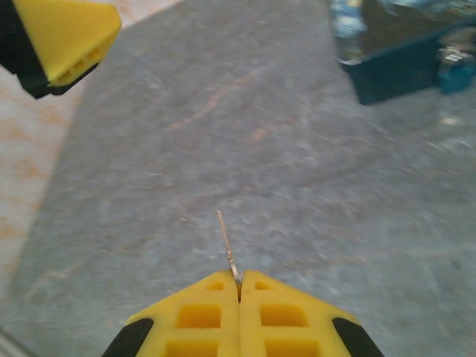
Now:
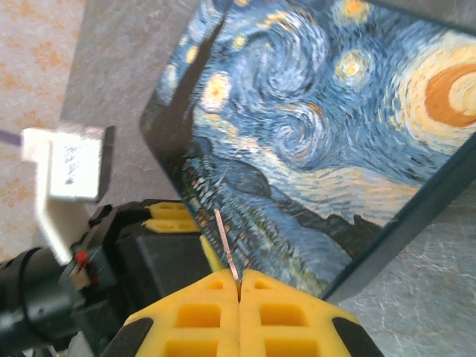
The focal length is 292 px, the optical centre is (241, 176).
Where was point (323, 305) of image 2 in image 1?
on the gripper
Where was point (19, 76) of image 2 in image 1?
[23, 129]
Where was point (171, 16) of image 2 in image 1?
[168, 88]
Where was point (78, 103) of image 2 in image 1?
[77, 150]
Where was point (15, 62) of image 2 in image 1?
[22, 118]
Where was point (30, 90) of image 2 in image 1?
[29, 141]
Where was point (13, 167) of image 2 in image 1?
[3, 207]
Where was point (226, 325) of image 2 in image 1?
on the gripper
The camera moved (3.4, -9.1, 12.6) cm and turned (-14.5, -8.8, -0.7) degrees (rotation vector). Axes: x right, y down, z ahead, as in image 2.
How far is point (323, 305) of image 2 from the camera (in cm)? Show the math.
In image 1: it moves with the camera, so can't triangulate
Estimated depth ≈ 7.0 cm
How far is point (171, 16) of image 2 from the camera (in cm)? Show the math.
In image 1: (168, 88)
Lens distortion: small
Without the rotation = (168, 88) rotated by (14.5, 8.8, 0.7) degrees = (210, 2)
Parallax in x = 210 − 171 = 39 px
Pixels from centre = 210 − 241 = -31 px
Depth = (focal length × move right − pixels from centre × move ahead) ÷ parallax = (292 × 3.4 − (-31) × 12.6) ÷ 39 = (992.8 − (-390.6)) ÷ 39 = 1383.4 ÷ 39 = 35.5 cm
